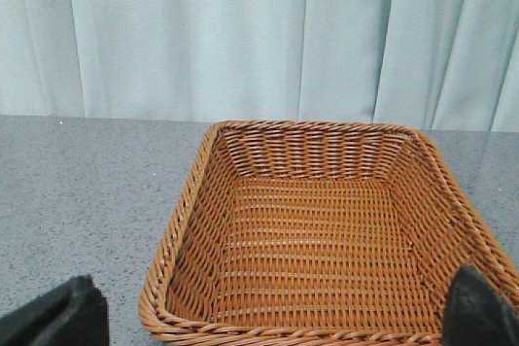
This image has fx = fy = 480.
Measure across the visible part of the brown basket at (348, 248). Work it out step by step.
Real span ≈ 24.2 cm
Opposite edges: (157, 251), (500, 246)
Span in pixels = √((500 − 157)² + (251 − 246)²) = 343 px
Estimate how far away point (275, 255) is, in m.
0.419
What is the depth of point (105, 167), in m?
0.570
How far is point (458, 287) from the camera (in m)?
0.098
